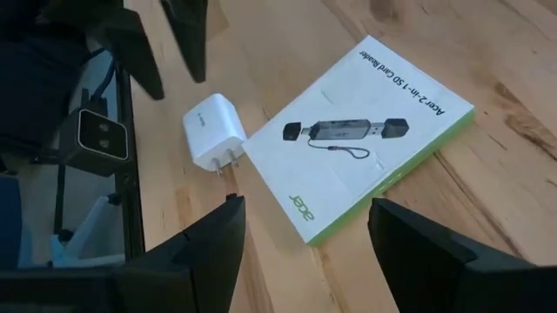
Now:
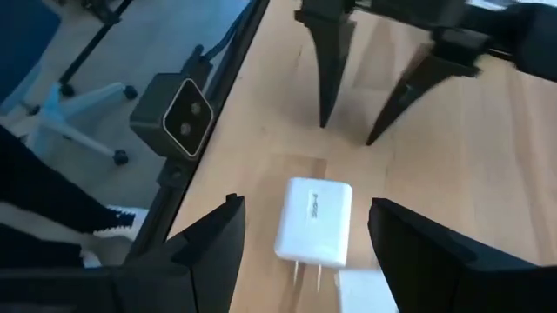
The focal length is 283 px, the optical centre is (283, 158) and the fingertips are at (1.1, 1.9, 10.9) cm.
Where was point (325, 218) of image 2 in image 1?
[210, 120]
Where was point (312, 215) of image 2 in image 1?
[202, 125]
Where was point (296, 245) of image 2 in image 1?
[202, 147]
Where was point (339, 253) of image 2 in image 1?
[230, 130]
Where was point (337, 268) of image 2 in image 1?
[239, 144]
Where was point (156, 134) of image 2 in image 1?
[85, 156]
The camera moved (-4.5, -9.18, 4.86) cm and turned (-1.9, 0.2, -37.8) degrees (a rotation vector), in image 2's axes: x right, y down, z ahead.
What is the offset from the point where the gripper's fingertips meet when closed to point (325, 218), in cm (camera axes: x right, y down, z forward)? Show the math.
Same point in image 1: (210, 120)
Lens distortion: small
Without the rotation = (210, 120) rotated by (1.9, -0.2, 37.8) degrees = (250, 74)
Disparity in y = 74 - 218 = -144 px
Pixels from centre = 74 - 158 = -84 px
Depth = (focal length * move down - pixels from centre * move ahead) / disparity = (283 * (-9.18) - (-84) * 4.86) / (-144) = (-2597.94 - (-408.24)) / (-144) = -2189.7 / (-144) = 15.2 cm
Right of the camera = (x - centre x) * depth / focal length = (325 - 283) * 15.2 / 283 = 2.3 cm
Down from the camera = (y - centre y) * depth / focal length = (218 - 158) * 15.2 / 283 = 3.2 cm
From the fingertips = (right, down, depth) - fingertips = (2.3, 3.2, 15.2) - (1.1, 1.9, 10.9) = (1.2, 1.3, 4.3) cm
Would closing now pinch that exact spot? no
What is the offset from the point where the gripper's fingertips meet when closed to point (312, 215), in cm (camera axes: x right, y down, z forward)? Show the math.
Same point in image 1: (202, 125)
Lens distortion: small
Without the rotation = (202, 125) rotated by (1.9, -0.2, 37.8) degrees = (241, 73)
Disparity in y = 73 - 215 = -142 px
Pixels from centre = 73 - 158 = -85 px
Depth = (focal length * move down - pixels from centre * move ahead) / disparity = (283 * (-9.18) - (-85) * 4.86) / (-142) = (-2597.94 - (-413.1)) / (-142) = -2184.84 / (-142) = 15.4 cm
Right of the camera = (x - centre x) * depth / focal length = (312 - 283) * 15.4 / 283 = 1.6 cm
Down from the camera = (y - centre y) * depth / focal length = (215 - 158) * 15.4 / 283 = 3.1 cm
From the fingertips = (right, down, depth) - fingertips = (1.6, 3.1, 15.4) - (1.1, 1.9, 10.9) = (0.5, 1.2, 4.5) cm
Would closing now pinch that exact spot? no
